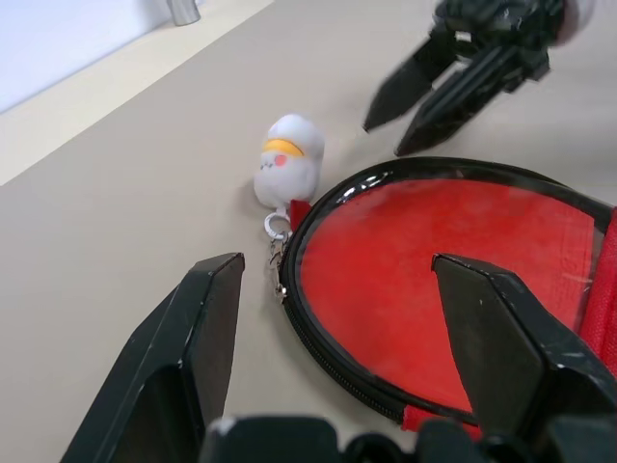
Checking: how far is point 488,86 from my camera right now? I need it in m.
approximately 0.201 m
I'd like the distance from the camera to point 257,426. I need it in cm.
approximately 5.1 cm
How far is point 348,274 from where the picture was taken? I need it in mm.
approximately 216 mm
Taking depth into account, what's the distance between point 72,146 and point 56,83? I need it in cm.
approximately 26.6 cm
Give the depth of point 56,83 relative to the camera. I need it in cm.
approximately 61.2 cm
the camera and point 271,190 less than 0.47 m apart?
yes
